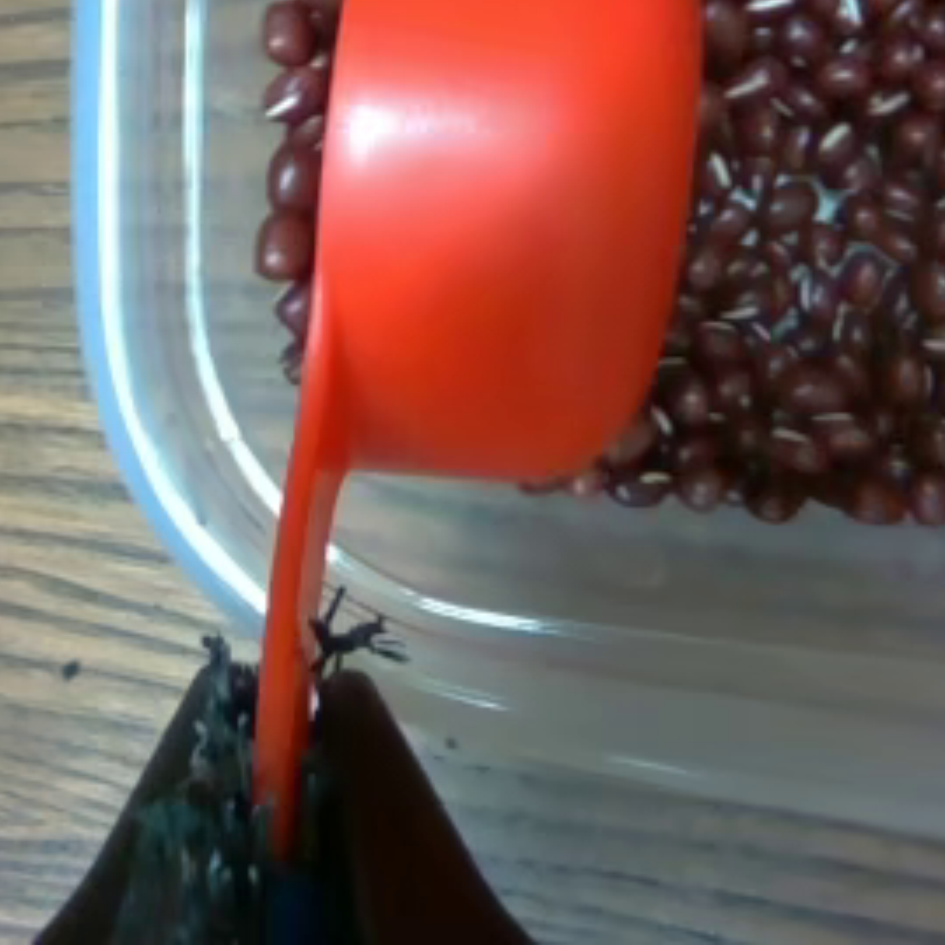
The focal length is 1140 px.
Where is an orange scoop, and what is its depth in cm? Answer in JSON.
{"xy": [519, 33], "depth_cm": 8.9}
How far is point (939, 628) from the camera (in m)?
0.150
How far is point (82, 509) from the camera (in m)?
0.184
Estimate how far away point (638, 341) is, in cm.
9.4
